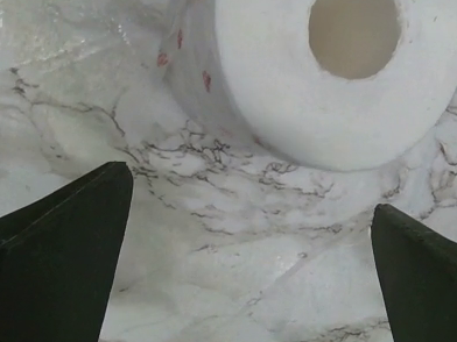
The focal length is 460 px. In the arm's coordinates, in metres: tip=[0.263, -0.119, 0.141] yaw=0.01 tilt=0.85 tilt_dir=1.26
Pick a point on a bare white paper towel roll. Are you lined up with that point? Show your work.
Bare white paper towel roll: at (314, 47)
Spot straight below the gripper: (177, 174)
Offset right in the image ≈ 0.032 m
Offset up in the image ≈ 0.058 m
Image right, in the arm's axes = (cos(yaw), sin(yaw)) = (cos(0.01), sin(0.01)) = (1.000, 0.010)
Image up, in the arm's axes = (-sin(yaw), cos(yaw)) = (-0.010, 1.000)
Move = offset right × image right + offset up × image up = 0.032 × (1.000, 0.010) + 0.058 × (-0.010, 1.000) = (0.031, 0.058) m
New position = tip + move = (0.263, -0.119) + (0.031, 0.058) = (0.294, -0.061) m
Distance to move = √(0.031² + 0.058²) = 0.066 m
Lined up (within 0.02 m)? 0.066 ≥ 0.02, so no
